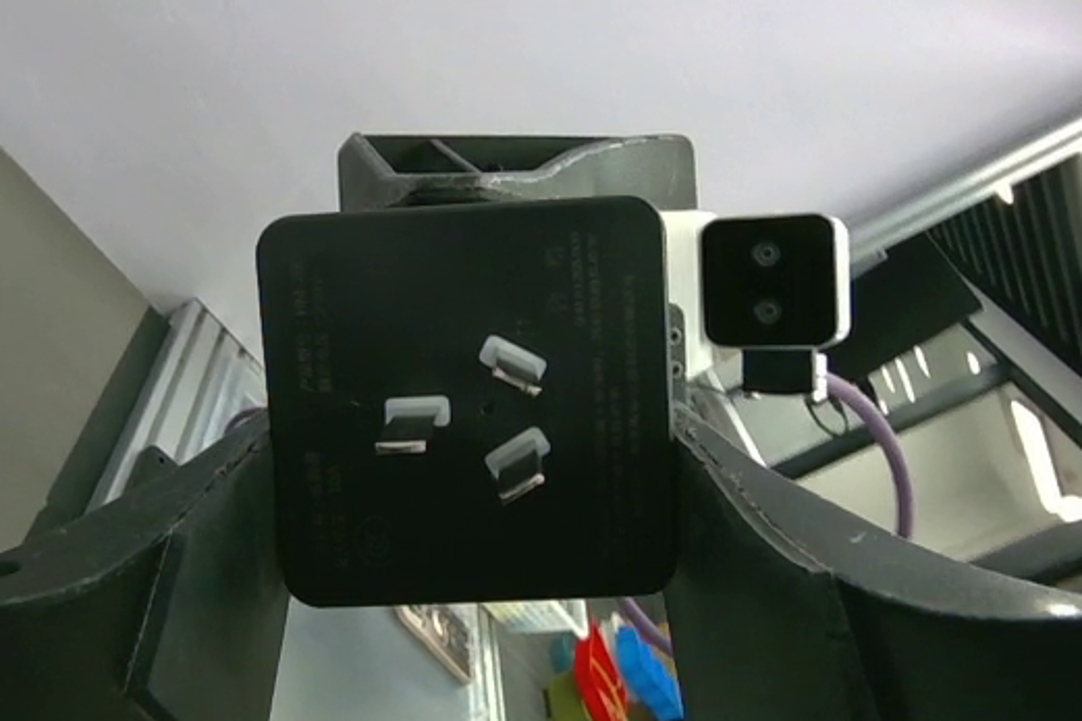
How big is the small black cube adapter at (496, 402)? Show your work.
True size ≈ 5.9 cm
Opposite edges: (270, 414), (668, 393)
Size in pixels = √((668 − 270)² + (414 − 393)²) = 399 px
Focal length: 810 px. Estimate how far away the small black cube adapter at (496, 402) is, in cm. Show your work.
Distance = focal length × true size / size in pixels = 810 × 5.9 / 399 = 12.0 cm
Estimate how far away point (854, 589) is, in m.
0.065
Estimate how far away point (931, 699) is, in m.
0.055
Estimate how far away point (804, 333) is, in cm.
25.4
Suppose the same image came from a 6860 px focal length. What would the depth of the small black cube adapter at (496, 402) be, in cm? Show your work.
Distance = focal length × true size / size in pixels = 6860 × 5.9 / 399 = 101.4 cm
